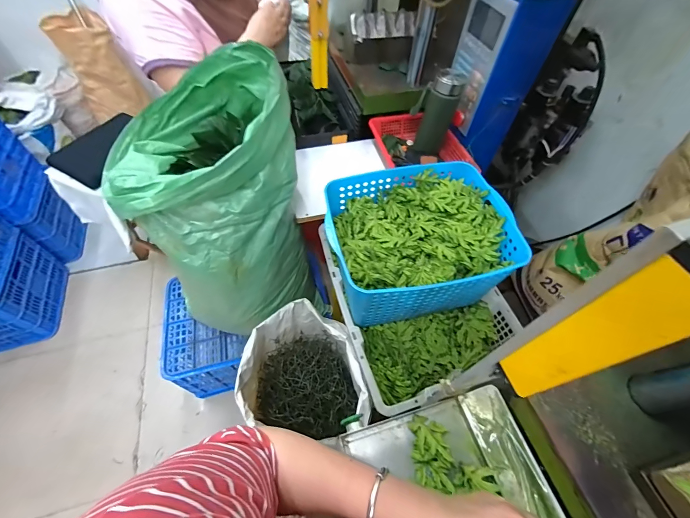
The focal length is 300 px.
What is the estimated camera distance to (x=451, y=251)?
23.21 inches

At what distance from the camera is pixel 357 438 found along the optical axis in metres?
0.434

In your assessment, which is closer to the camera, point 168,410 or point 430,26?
point 430,26

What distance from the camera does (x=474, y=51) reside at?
754mm

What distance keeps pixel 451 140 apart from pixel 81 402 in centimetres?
168.3

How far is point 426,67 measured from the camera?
104.2cm

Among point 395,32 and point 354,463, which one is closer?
point 354,463

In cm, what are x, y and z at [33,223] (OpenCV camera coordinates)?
(-145.1, -16.5, 139.0)

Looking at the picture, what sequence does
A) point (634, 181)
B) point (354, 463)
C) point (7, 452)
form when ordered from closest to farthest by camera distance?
point (354, 463), point (634, 181), point (7, 452)

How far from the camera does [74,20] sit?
1709 mm

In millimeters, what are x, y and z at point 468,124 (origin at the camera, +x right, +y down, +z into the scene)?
(336, -364, 803)

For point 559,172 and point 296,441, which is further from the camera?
point 559,172

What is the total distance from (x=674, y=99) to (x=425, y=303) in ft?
3.201

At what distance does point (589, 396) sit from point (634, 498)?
9.9 centimetres

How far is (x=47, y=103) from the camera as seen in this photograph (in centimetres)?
160.7

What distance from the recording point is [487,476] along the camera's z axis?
40.6 cm

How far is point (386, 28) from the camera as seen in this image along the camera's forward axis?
0.942 m

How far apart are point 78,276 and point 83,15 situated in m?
1.506

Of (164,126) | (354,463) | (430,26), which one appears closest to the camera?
(354,463)

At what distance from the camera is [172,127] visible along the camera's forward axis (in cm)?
68.2

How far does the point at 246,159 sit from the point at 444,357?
57.0cm

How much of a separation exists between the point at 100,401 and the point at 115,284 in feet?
1.962

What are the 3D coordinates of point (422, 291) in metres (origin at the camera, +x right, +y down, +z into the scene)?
(0.137, 0.057, 0.522)
